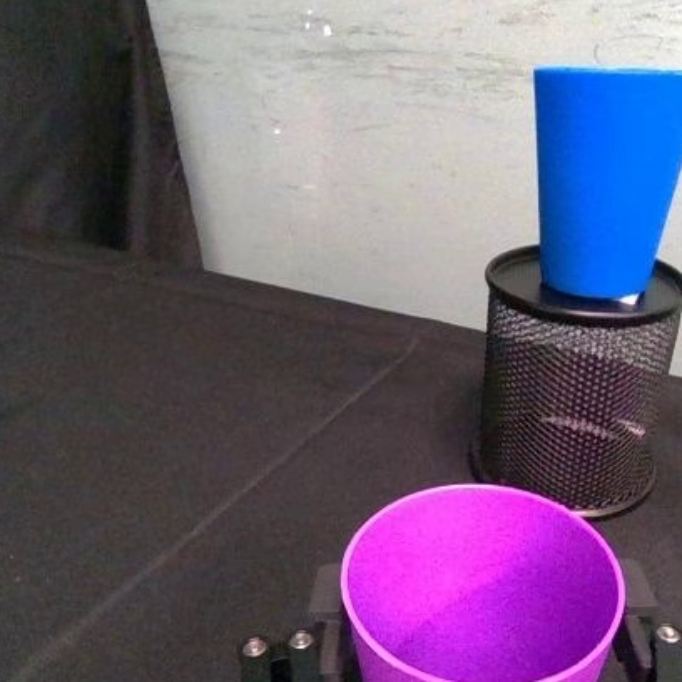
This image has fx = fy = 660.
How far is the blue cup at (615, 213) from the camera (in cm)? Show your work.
Real size ≈ 8.2 cm
Opposite edges: (612, 298), (621, 69)
Apparent size = √((621 - 612)² + (298 - 69)²) = 229 px
Depth = focal length × real size / apparent size = 660 × 8.2 / 229 = 23.6 cm
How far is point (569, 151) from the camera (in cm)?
23.5
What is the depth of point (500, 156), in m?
0.679
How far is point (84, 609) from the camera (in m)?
0.236
